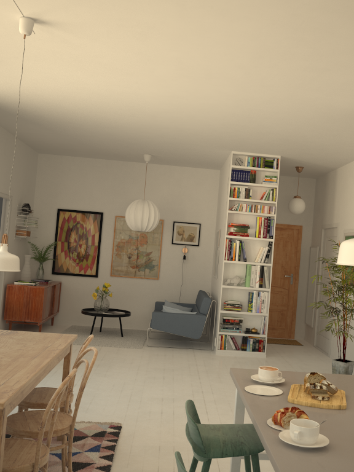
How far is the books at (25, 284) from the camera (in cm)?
823.4
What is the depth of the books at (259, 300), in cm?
786.1
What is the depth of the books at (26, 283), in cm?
823.4
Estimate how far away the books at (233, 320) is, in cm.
783.9
